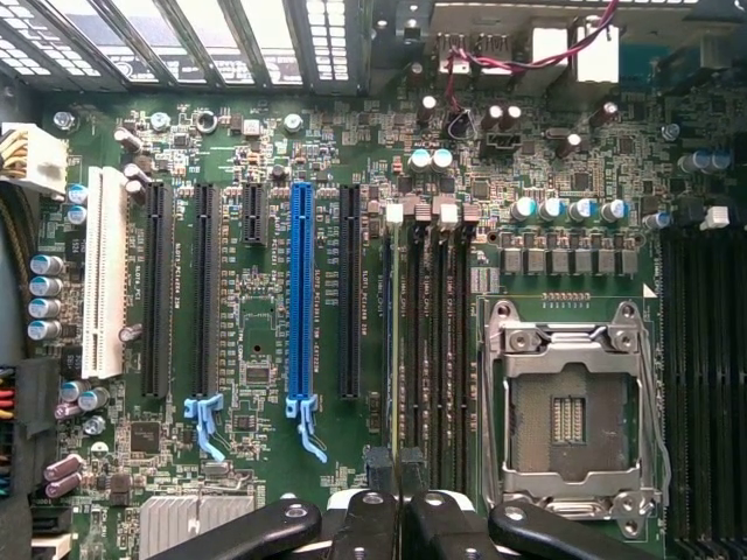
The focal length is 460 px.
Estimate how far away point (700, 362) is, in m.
0.204
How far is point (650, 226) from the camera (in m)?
0.207
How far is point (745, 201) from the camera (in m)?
0.211
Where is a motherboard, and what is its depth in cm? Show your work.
Pixel: (307, 286)
Endpoints: (33, 323), (663, 320)
Apparent size = sqrt((663 - 33)**2 + (323 - 320)**2) = 630 px
Actual size ~ 27.6 cm
Distance = focal length * actual size / apparent size = 460 * 27.6 / 630 = 20.2 cm
